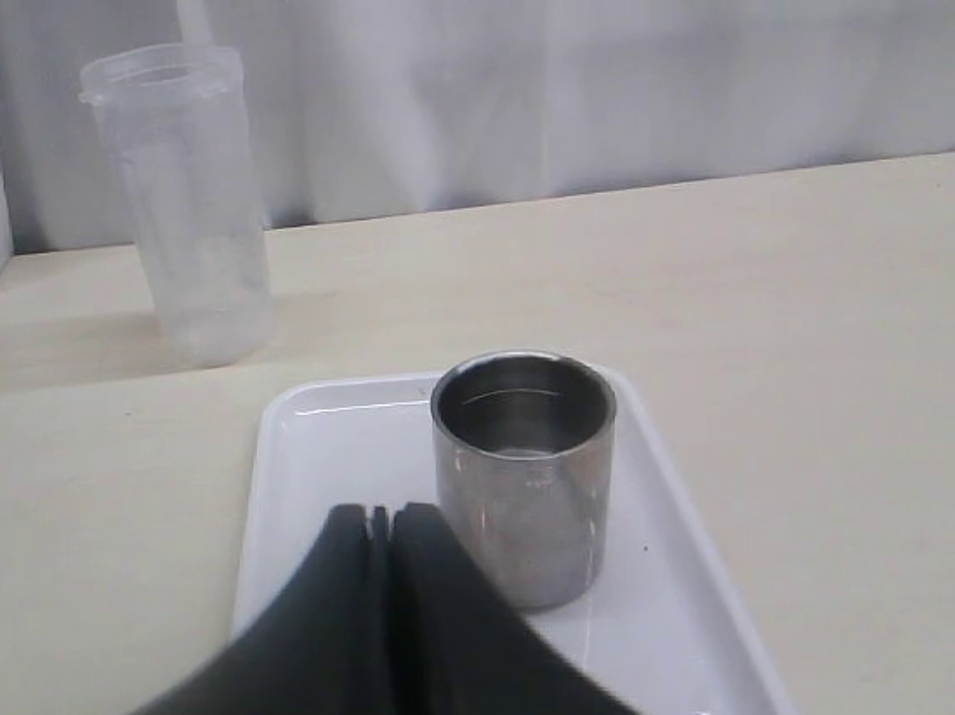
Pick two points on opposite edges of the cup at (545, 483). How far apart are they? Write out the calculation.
True size ≈ 6.6 cm
Edges: (438, 483), (610, 483)
Size in the image = 610 - 438 = 172 px
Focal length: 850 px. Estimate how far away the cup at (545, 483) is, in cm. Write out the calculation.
Depth = focal length * true size / size in the image = 850 * 6.6 / 172 = 32.6 cm
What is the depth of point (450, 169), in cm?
67.0
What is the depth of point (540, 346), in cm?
50.2
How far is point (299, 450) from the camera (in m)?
0.435
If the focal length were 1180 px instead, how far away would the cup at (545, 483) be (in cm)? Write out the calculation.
Depth = focal length * true size / size in the image = 1180 * 6.6 / 172 = 45.3 cm
